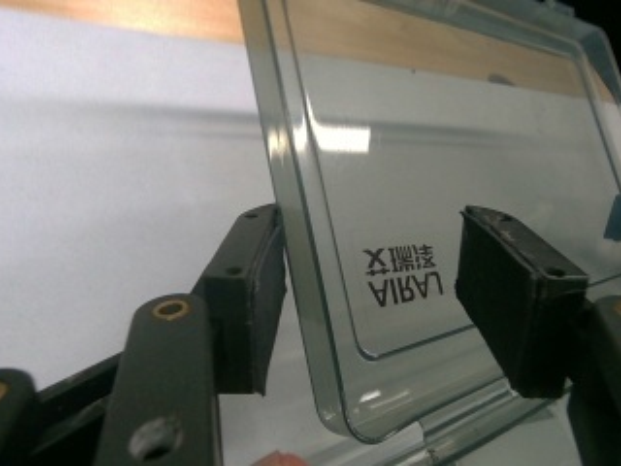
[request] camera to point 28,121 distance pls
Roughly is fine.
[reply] 13 centimeters
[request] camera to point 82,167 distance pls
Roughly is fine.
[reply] 13 centimeters
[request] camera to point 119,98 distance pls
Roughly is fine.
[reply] 15 centimeters
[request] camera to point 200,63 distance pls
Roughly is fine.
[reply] 17 centimeters
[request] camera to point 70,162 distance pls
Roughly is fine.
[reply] 13 centimeters
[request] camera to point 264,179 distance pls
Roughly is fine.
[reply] 16 centimeters
